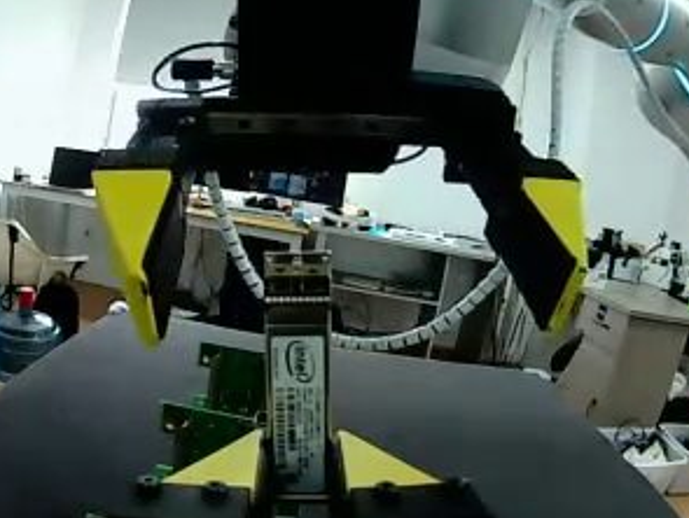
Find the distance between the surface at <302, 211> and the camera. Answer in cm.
The depth is 278.0 cm.
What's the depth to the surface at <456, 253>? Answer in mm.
Its depth is about 2585 mm.
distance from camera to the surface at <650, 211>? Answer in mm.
It's about 2861 mm away.
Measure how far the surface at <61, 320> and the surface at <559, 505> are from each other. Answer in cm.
roughly 206.0 cm
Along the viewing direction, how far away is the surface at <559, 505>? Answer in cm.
Maybe 39.1 cm.
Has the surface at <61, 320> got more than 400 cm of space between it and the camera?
no
